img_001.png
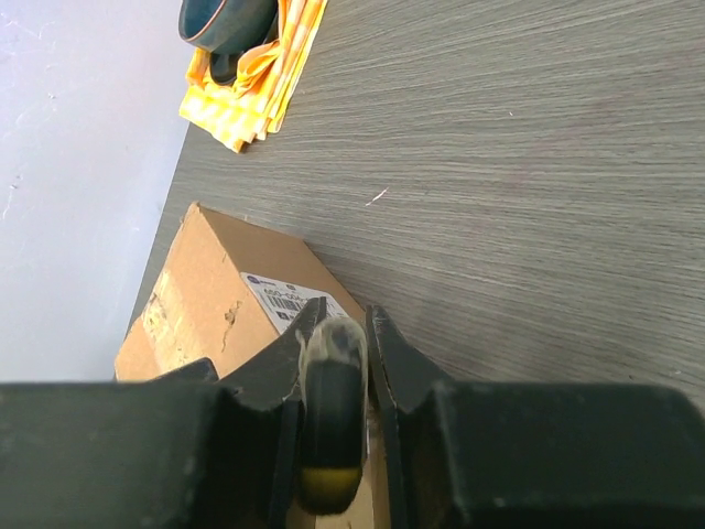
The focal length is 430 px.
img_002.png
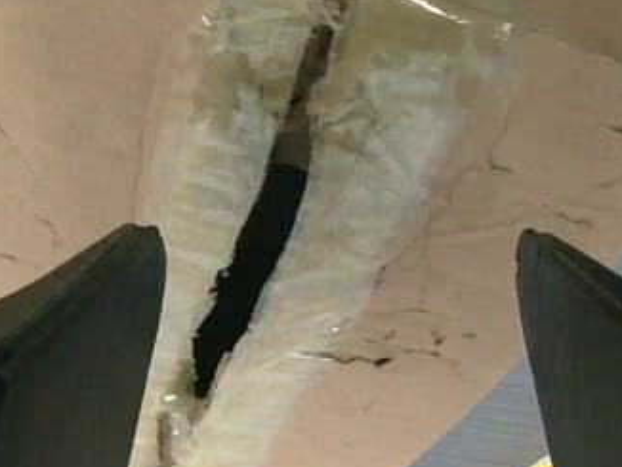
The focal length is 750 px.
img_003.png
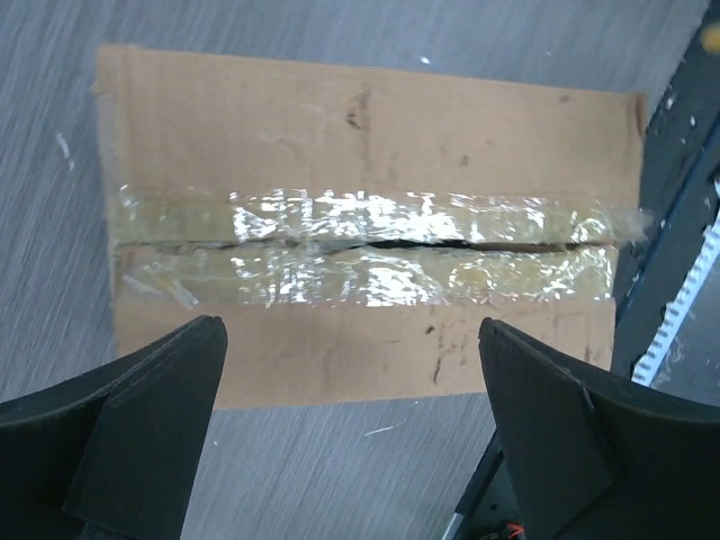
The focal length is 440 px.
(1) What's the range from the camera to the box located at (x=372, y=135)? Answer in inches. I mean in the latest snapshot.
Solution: approximately 8.2 inches
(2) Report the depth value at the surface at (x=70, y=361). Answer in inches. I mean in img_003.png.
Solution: approximately 11.5 inches
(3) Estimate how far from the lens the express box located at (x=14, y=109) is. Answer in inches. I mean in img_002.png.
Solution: approximately 6.2 inches
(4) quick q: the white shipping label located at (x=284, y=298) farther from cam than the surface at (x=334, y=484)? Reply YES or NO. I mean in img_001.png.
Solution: YES
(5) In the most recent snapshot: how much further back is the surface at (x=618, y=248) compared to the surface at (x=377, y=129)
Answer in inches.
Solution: approximately 1.6 inches
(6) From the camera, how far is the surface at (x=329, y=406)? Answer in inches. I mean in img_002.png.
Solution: approximately 9.0 inches
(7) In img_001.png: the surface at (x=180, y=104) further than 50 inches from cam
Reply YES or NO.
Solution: NO
